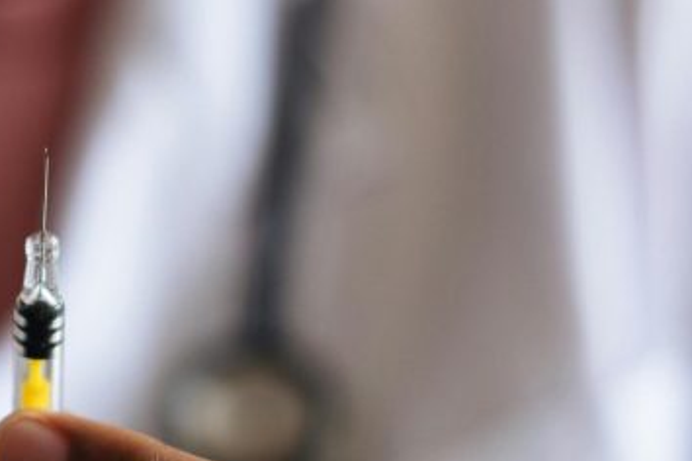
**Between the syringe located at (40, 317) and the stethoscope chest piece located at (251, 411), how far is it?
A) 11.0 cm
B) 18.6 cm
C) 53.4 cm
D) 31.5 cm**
B

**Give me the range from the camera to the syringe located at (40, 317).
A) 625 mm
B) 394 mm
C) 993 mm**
B

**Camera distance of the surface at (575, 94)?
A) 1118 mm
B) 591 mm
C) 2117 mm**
B

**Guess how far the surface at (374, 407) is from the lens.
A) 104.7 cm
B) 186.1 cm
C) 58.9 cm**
C

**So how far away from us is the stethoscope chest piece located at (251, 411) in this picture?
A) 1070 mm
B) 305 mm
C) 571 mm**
C

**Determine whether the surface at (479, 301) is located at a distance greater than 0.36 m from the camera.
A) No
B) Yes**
B

